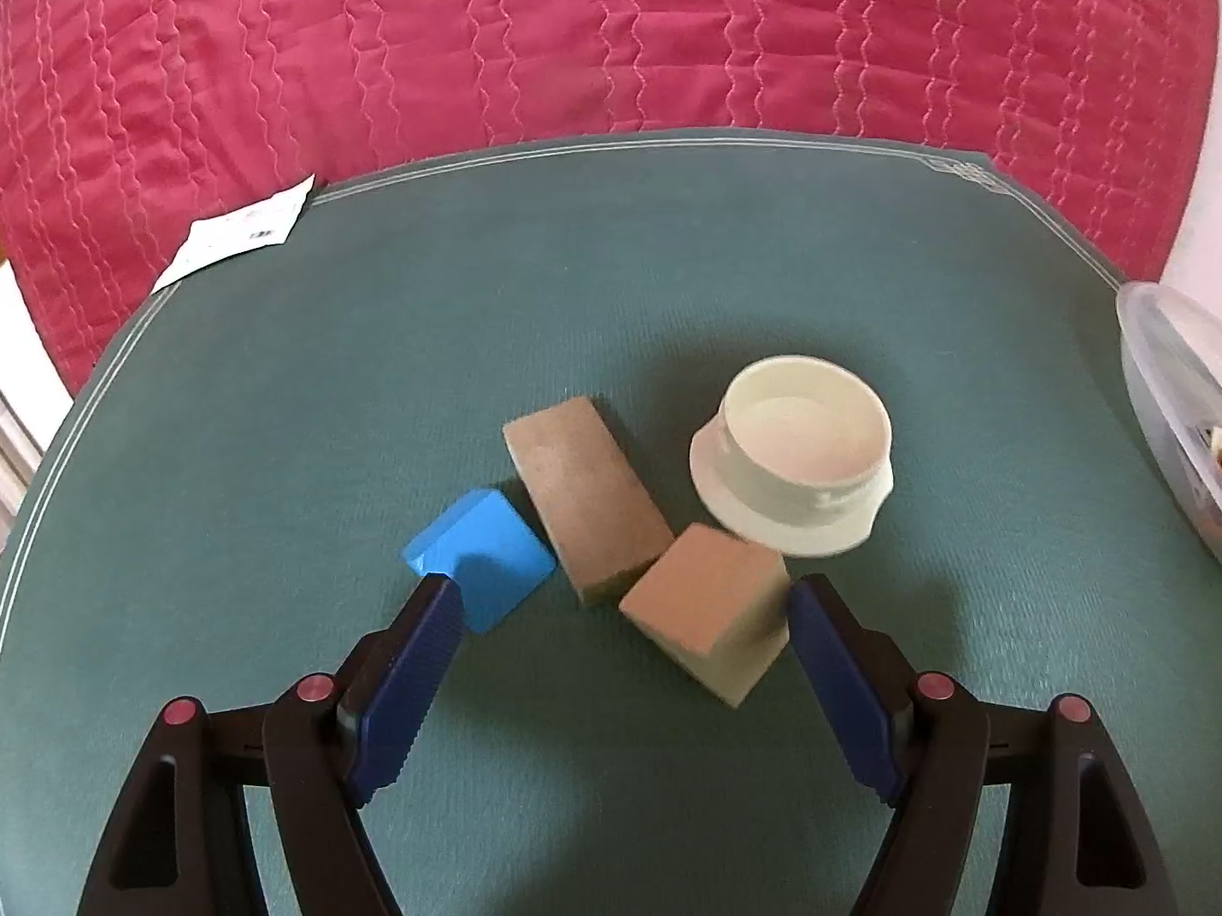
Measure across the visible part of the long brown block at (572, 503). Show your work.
Real size ≈ 2.9 cm
Edges: (540, 522), (633, 471)
Size in pixels = √((633 - 540)² + (522 - 471)²) = 106 px
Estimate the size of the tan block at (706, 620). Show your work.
Real size ≈ 3.3 cm
Edges: (672, 661), (767, 549)
Size in pixels = √((767 - 672)² + (661 - 549)²) = 147 px
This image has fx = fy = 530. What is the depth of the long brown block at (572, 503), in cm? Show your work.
Distance from the camera = focal length × real size / size in pixels = 530 × 2.9 / 106 = 14.5 cm
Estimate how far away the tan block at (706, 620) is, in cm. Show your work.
Distance from the camera = focal length × real size / size in pixels = 530 × 3.3 / 147 = 11.9 cm
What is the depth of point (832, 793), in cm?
9.7
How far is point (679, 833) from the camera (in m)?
0.094
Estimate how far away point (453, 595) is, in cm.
10.8
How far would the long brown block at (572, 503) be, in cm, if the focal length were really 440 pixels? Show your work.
Distance from the camera = focal length × real size / size in pixels = 440 × 2.9 / 106 = 12.0 cm
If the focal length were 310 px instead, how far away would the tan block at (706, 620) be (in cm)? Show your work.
Distance from the camera = focal length × real size / size in pixels = 310 × 3.3 / 147 = 7.0 cm
